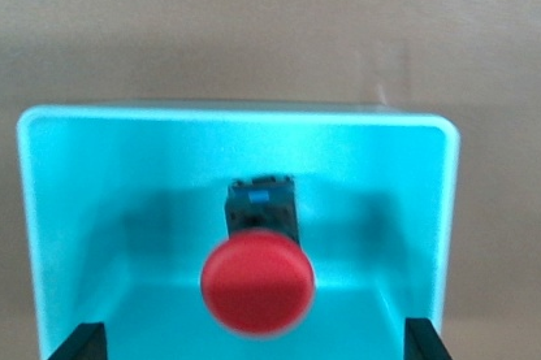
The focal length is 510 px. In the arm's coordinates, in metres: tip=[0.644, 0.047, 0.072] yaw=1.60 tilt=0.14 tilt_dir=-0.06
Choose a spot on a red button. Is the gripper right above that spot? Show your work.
Red button: pixel (256, 283)
Going straight down, the gripper lands at: (260, 312)
Offset right in the picture ≈ -0.001 m
Offset up in the picture ≈ 0.011 m
Picture right, in the arm's axes = (cos(yaw), sin(yaw)) = (cos(1.60), sin(1.60)) = (-0.029, 1.000)
Picture up, in the arm's axes = (-sin(yaw), cos(yaw)) = (-1.000, -0.029)
Move = offset right × picture right + offset up × picture up = -0.001 × (-0.029, 1.000) + 0.011 × (-1.000, -0.029) = (-0.011, -0.001) m
Target = tip + move = (0.644, 0.047) + (-0.011, -0.001) = (0.633, 0.046) m
Distance to move = √((-0.011)² + (-0.001)²) = 0.011 m
Lined up (within 0.02 m)? 0.011 < 0.02, so yes
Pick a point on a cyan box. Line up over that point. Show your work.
Cyan box: pixel (46, 213)
Going straight down, the gripper lands at: (260, 312)
Offset right in the picture ≈ -0.074 m
Offset up in the picture ≈ 0.036 m
Picture right, in the arm's axes = (cos(yaw), sin(yaw)) = (cos(1.60), sin(1.60)) = (-0.029, 1.000)
Picture up, in the arm's axes = (-sin(yaw), cos(yaw)) = (-1.000, -0.029)
Move = offset right × picture right + offset up × picture up = -0.074 × (-0.029, 1.000) + 0.036 × (-1.000, -0.029) = (-0.034, -0.075) m
Target = tip + move = (0.644, 0.047) + (-0.034, -0.075) = (0.610, -0.028) m
Distance to move = √((-0.034)² + (-0.075)²) = 0.082 m
Lined up already (within 0.02 m)? 0.082 ≥ 0.02, so no
